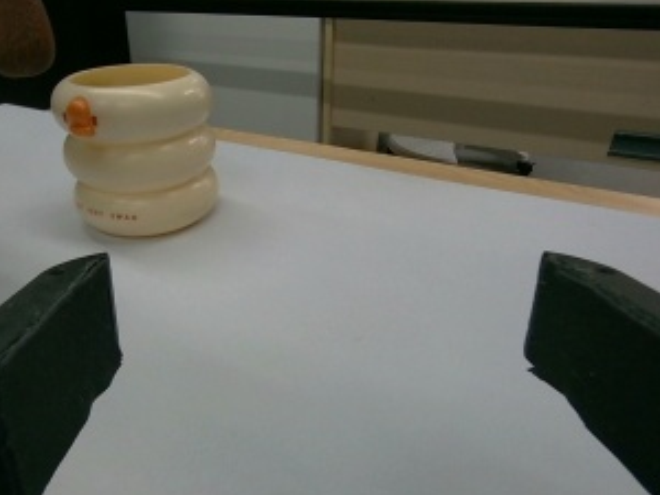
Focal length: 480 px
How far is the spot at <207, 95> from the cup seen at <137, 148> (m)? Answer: Somewhere around 0.059 m.
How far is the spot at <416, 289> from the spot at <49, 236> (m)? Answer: Somewhere around 0.247 m.
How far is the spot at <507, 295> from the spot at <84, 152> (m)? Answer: Somewhere around 0.264 m.
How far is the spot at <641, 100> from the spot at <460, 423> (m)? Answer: Somewhere around 1.319 m.
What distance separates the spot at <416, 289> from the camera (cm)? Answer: About 27.8 cm from the camera.
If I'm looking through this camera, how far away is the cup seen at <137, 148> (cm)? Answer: The cup seen at <137, 148> sits about 28.4 cm away.
